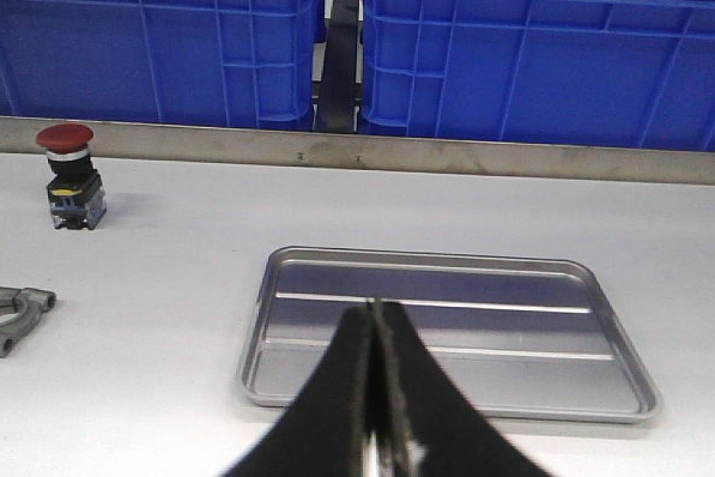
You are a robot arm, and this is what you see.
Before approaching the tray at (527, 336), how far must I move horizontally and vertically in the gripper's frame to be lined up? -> Right: 102 mm, then down: 153 mm.
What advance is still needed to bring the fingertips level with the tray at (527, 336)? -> 228 mm.
